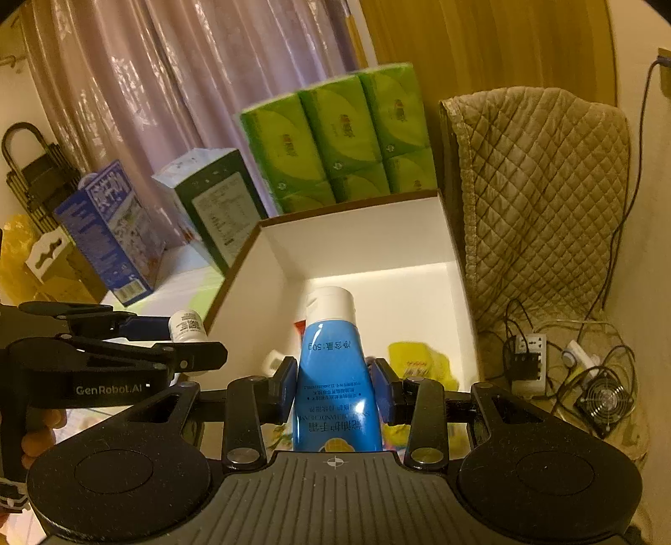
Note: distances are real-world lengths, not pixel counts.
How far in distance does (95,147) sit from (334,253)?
1.821 metres

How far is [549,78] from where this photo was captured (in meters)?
0.370

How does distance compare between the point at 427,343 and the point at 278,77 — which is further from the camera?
the point at 278,77

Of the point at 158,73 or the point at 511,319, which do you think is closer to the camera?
the point at 511,319

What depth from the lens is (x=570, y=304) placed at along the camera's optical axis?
613 mm

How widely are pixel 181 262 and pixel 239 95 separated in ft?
3.107

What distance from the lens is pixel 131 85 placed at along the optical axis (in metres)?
1.062

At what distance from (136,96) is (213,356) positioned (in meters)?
1.644

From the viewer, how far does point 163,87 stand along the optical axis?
1.082 meters

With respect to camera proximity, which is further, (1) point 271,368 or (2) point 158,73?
(2) point 158,73

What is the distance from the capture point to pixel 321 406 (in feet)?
0.408

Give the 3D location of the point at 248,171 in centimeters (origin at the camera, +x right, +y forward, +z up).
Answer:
(-14.4, 48.4, 19.8)

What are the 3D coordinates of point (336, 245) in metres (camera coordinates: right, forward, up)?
(0.002, 0.427, 0.062)

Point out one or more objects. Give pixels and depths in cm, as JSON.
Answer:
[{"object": "blue hand-cream tube", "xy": [336, 377], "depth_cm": 13.1}]

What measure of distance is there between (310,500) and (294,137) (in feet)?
1.344

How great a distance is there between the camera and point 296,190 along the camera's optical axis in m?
0.421

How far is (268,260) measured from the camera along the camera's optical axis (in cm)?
43.4

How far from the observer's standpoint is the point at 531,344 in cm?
57.7
